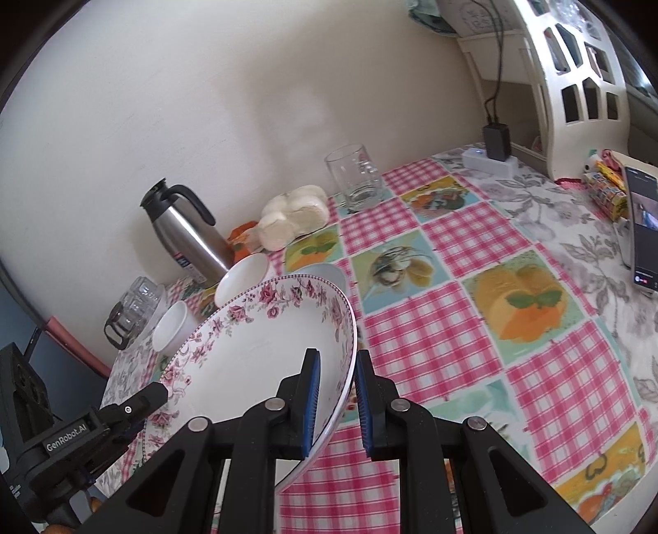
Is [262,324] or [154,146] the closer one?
[262,324]

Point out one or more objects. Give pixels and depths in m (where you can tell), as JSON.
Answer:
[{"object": "glass mug", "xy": [356, 177]}, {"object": "phone", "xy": [642, 230]}, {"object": "checked tablecloth", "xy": [473, 329], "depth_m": 0.229}]

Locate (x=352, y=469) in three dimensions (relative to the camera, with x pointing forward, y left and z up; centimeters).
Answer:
(19.1, -1.8, -16.6)

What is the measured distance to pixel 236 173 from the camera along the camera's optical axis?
551mm

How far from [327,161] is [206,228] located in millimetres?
311

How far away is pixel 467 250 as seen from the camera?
0.296m

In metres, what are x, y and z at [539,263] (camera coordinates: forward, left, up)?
(0.230, -0.249, 0.033)

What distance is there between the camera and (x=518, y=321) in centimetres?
20.8

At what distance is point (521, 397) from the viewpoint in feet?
0.533

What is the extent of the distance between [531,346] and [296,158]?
0.588m

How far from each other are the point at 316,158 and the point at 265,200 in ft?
0.553

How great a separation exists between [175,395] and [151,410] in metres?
0.031

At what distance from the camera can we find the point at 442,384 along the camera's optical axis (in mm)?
210

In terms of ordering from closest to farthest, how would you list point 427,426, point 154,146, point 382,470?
point 427,426, point 382,470, point 154,146

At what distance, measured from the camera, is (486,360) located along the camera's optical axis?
7.99 inches

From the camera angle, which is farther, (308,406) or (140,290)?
(140,290)

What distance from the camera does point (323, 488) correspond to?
187mm

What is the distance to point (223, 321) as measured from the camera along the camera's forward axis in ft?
0.682
